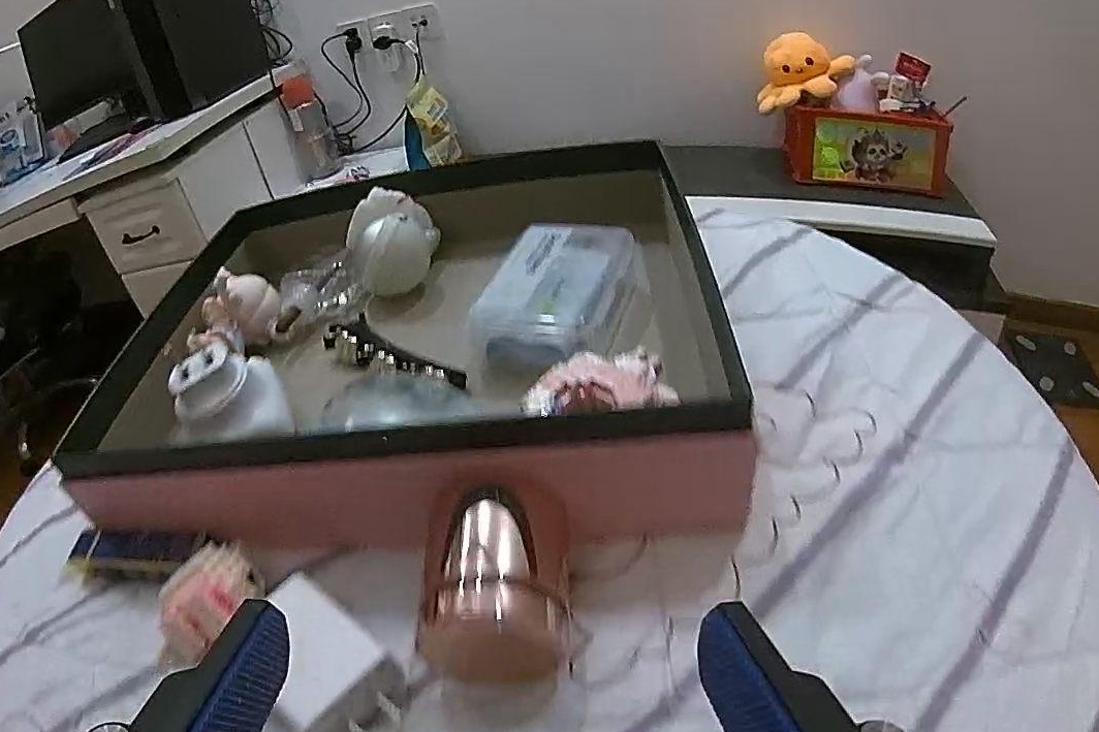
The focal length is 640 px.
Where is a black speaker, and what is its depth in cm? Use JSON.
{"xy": [194, 38], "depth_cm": 103.0}
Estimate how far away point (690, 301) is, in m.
0.279
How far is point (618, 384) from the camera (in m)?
0.231
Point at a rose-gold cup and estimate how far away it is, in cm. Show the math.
Position in the image: (499, 555)
Edges: (494, 485), (494, 682)
Size in the image = 682 - 485 = 197 px
Physical size ~ 6.1 cm
Distance = focal length * physical size / size in the image = 640 * 6.1 / 197 = 19.8 cm
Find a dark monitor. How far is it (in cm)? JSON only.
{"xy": [74, 48], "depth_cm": 117.4}
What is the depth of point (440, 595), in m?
0.179
